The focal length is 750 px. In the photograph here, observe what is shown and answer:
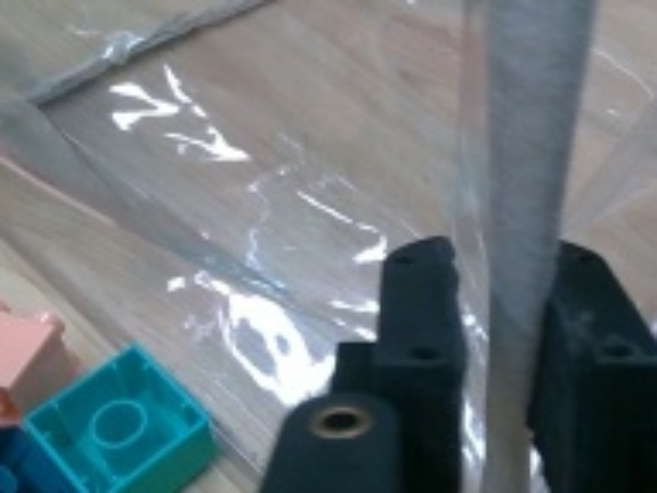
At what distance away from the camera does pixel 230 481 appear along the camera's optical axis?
0.649ft

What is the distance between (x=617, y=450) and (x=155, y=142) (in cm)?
25.0

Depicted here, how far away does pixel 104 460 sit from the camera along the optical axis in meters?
0.187

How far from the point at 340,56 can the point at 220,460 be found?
7.65 inches

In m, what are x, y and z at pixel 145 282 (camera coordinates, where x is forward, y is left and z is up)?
(0.246, 0.057, -0.011)

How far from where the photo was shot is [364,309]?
9.24 inches

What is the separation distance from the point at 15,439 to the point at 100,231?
91mm

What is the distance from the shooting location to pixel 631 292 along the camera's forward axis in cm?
23.8

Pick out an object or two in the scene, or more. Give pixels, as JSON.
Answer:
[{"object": "grey-white strip", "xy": [542, 94]}]

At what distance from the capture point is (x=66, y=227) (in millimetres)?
262

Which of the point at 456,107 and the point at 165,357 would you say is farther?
the point at 456,107

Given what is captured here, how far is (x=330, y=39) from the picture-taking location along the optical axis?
0.342m

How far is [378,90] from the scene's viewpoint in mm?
315

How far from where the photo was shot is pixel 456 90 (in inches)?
12.38

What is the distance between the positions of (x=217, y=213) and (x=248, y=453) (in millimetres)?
95

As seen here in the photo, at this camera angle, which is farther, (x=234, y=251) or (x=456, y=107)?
(x=456, y=107)

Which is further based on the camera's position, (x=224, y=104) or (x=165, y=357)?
(x=224, y=104)

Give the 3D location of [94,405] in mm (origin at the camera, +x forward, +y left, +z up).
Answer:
(193, 57, -39)
